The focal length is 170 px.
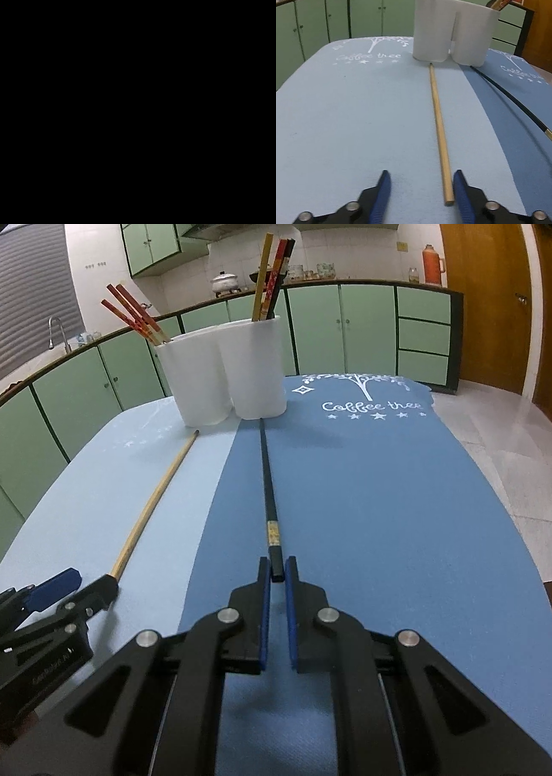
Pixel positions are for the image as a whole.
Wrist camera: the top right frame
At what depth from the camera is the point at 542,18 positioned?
1562 mm

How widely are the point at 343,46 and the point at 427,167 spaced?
1.152ft

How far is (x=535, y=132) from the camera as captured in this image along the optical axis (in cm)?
17.3

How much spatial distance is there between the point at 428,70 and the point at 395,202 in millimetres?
212

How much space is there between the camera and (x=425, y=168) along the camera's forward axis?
131 mm

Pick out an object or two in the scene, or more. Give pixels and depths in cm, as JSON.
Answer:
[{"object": "pale wooden chopstick", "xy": [438, 122], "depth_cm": 16.9}, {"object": "white two-cup holder", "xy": [455, 32], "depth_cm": 26.9}, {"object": "light blue mat", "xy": [340, 122], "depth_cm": 16.6}]

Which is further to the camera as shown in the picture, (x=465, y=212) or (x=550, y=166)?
(x=550, y=166)

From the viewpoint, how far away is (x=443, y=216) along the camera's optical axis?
3.93 inches

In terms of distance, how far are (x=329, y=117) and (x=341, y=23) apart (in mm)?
2027

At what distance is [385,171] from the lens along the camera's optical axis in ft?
0.376

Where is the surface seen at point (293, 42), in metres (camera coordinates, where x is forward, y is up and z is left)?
(1.080, 0.635, 1.034)

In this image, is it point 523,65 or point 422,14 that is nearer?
point 422,14

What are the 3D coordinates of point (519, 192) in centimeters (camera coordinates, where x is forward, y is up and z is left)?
(11.3, -6.8, -9.3)

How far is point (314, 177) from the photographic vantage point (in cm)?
11.5

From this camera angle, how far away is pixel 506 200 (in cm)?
10.8

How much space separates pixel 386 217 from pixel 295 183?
0.086 meters

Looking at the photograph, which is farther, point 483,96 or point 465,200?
point 483,96

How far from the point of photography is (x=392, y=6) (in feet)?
5.326
